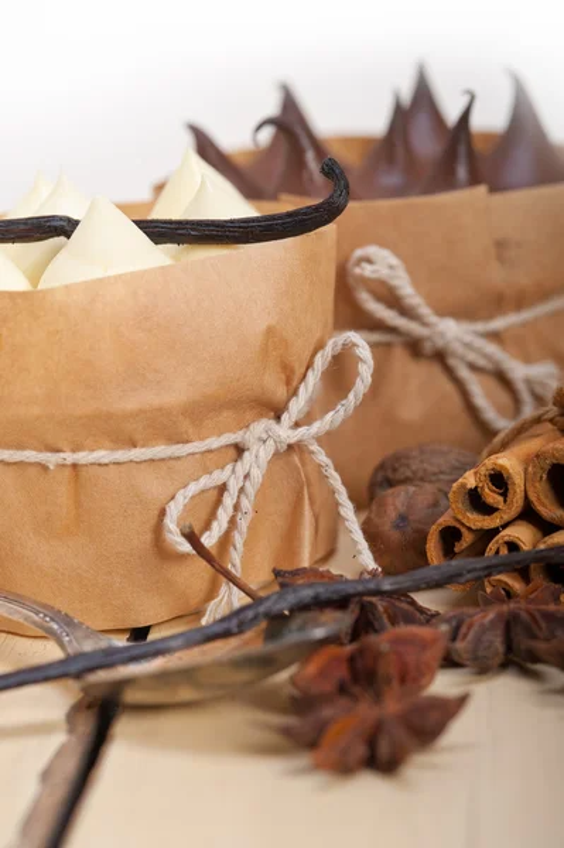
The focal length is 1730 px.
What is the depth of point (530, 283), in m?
0.370
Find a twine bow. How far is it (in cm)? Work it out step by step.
Location: (257, 465)
Edges: (204, 621), (368, 346)
Span in pixels = √((368 - 204)² + (621 - 346)²) = 320 px
True span ≈ 5.8 cm
Depth = focal length · true span / span in pixels = 1730 · 5.8 / 320 = 31.4 cm
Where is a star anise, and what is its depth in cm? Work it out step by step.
Location: (372, 700)
Edges: (297, 742), (444, 650)
Span in pixels = √((444 - 297)² + (742 - 650)²) = 173 px
True span ≈ 2.5 cm
Depth = focal length · true span / span in pixels = 1730 · 2.5 / 173 = 25.0 cm
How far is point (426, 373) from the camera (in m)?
0.370
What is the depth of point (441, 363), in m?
0.370
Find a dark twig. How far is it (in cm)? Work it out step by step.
Location: (216, 564)
Edges: (181, 527), (257, 599)
Span in pixels = √((257 - 181)² + (599 - 527)²) = 105 px
True span ≈ 1.7 cm
Depth = focal length · true span / span in pixels = 1730 · 1.7 / 105 = 28.0 cm
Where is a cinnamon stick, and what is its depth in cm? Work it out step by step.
Location: (509, 544)
Edges: (502, 588), (529, 513)
Span in pixels = √((529 - 502)² + (588 - 513)²) = 80 px
True span ≈ 1.4 cm
Depth = focal length · true span / span in pixels = 1730 · 1.4 / 80 = 30.3 cm
